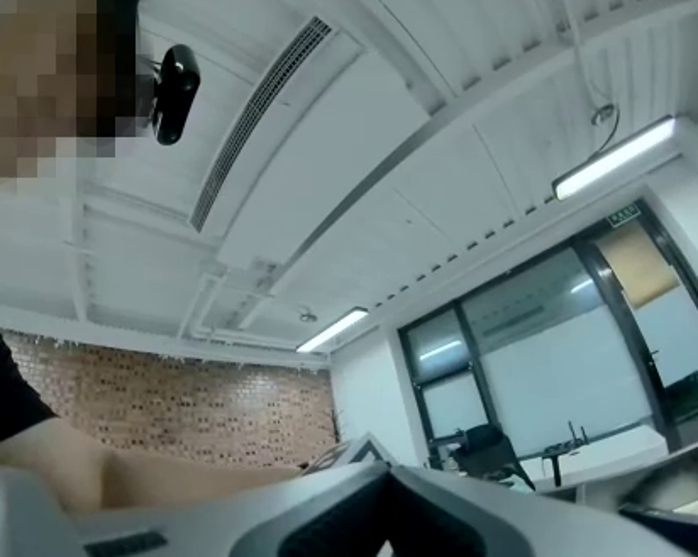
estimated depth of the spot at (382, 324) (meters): 3.5
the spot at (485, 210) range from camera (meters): 2.4
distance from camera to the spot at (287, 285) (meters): 2.8
